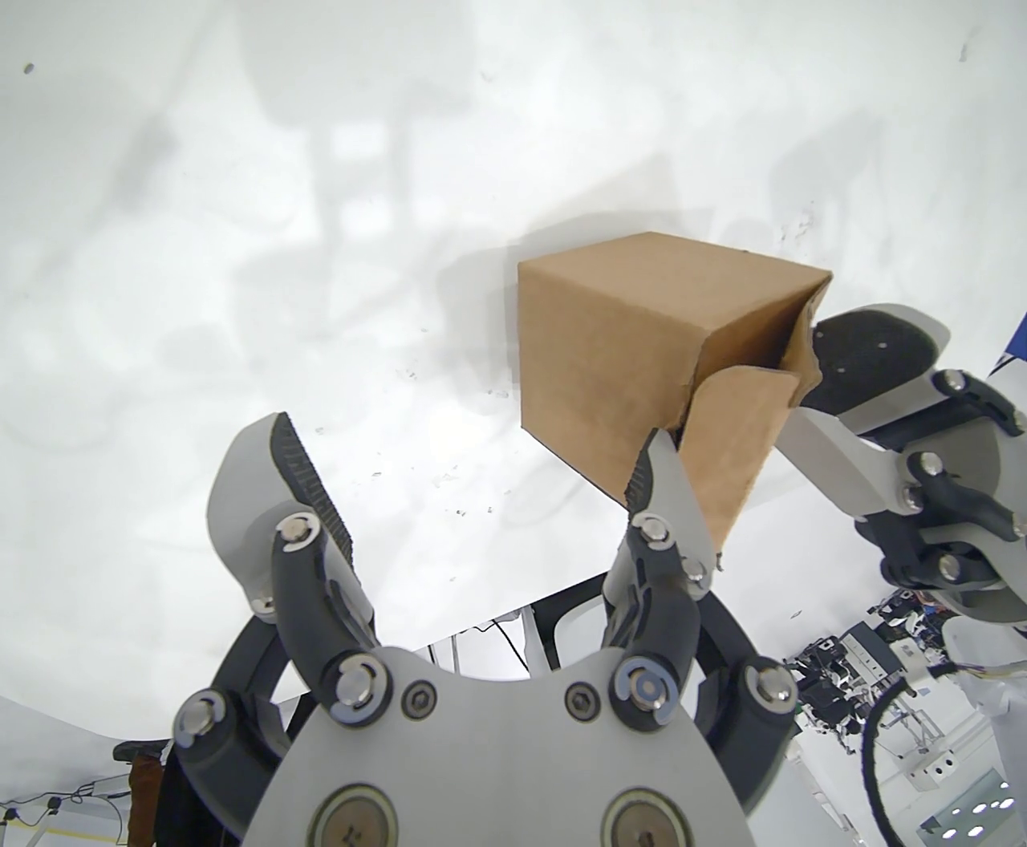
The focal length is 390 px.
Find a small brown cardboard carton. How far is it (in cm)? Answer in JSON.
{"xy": [647, 330], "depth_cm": 11.4}
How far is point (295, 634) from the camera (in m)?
0.06
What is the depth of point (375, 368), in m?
0.18
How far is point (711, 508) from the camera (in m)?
0.13
